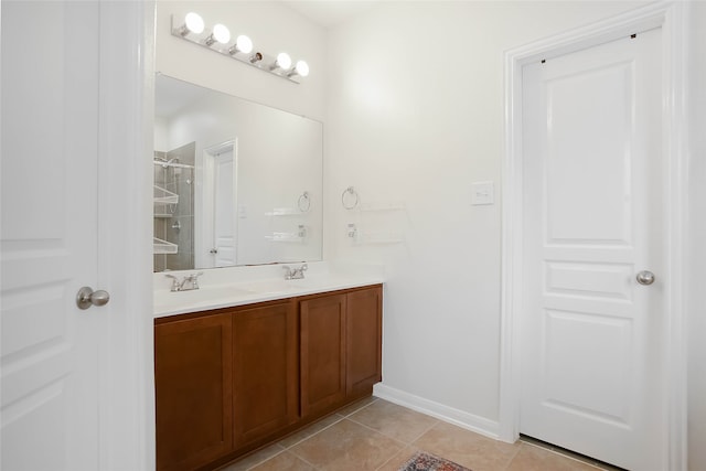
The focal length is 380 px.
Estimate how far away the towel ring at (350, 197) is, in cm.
278.5
